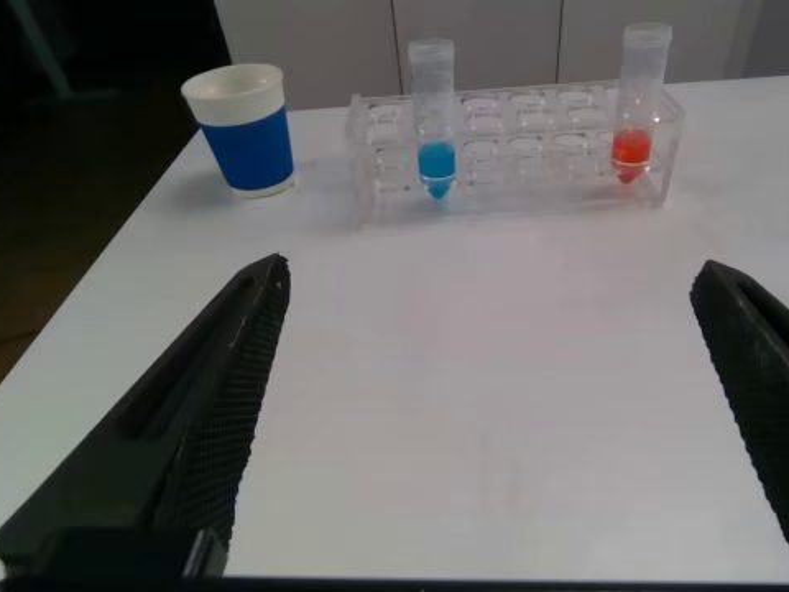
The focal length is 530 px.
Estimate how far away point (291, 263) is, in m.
0.384
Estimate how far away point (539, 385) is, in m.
0.284
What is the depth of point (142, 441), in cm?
7.2
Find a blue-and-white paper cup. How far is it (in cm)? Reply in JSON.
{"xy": [237, 99], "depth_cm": 39.5}
